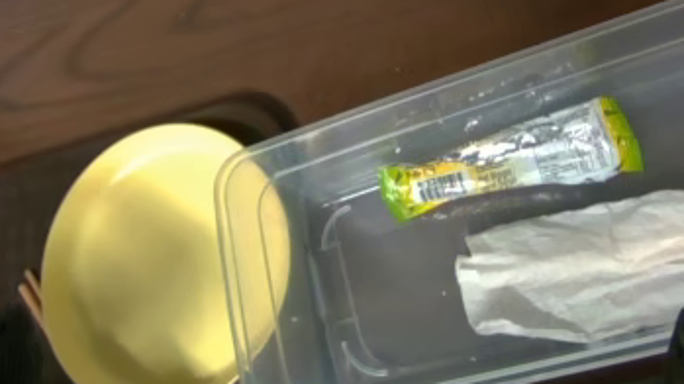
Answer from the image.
In terms of distance to the camera, which is greater: pixel x=683, y=151 or pixel x=328, y=81?
Answer:
That's pixel x=328, y=81.
Please report the distance between the lens and pixel x=473, y=290. Report lengths in inches.
Answer:
Pixel x=473, y=290 sits about 13.6 in away.
Give me the depth of pixel x=577, y=106. Report lengths in inches.
Answer:
Its depth is about 12.8 in.
Report the depth value at pixel x=79, y=251. Report lengths in inches.
Answer:
18.1 in, roughly.
